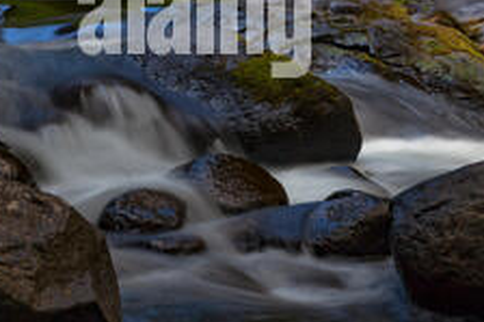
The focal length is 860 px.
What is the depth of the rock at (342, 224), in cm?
360.5
